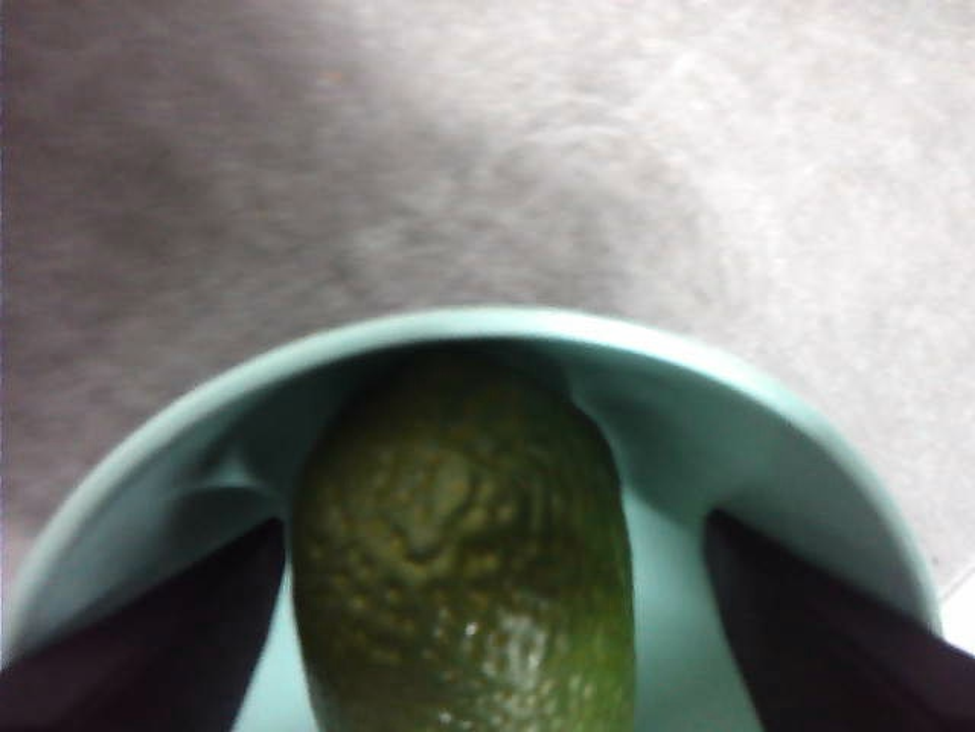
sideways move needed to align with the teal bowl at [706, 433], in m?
0.035 right
